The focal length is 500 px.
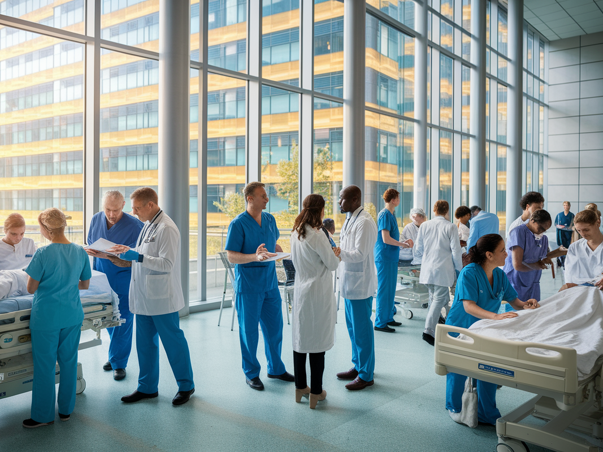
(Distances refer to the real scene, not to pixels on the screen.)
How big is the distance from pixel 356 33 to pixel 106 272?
20.4ft

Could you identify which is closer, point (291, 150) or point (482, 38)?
point (291, 150)

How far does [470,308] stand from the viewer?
10.3 ft

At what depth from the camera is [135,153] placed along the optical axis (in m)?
6.35

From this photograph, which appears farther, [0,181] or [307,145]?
[307,145]

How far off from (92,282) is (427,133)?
9.18 meters

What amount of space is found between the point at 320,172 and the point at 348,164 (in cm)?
50

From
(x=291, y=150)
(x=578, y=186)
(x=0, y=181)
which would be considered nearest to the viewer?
(x=0, y=181)

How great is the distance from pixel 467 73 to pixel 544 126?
723 centimetres

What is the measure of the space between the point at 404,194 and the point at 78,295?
8437 millimetres

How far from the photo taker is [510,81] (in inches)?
592

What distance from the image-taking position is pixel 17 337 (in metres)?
3.16

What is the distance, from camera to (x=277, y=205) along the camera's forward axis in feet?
26.3

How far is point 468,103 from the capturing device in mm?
13217

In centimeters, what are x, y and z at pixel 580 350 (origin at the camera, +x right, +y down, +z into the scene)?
(140, 63, 258)

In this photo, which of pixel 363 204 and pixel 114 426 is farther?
pixel 363 204

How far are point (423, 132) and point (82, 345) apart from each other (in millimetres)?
8889

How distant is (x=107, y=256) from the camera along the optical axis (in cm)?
361

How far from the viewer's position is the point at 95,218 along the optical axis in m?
4.46

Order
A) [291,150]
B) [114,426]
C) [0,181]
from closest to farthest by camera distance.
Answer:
1. [114,426]
2. [0,181]
3. [291,150]

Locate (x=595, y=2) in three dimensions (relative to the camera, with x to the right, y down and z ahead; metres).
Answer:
(8.49, -6.47, 14.83)

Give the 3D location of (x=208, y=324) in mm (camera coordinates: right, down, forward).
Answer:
(-1149, 1220, 6126)

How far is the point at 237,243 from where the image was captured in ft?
13.2
